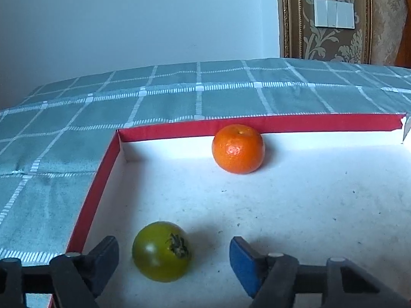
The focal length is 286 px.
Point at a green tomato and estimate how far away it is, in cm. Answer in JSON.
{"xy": [160, 251], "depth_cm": 14.4}
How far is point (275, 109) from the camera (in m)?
0.346
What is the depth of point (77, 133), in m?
0.348
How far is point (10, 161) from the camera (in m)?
0.311
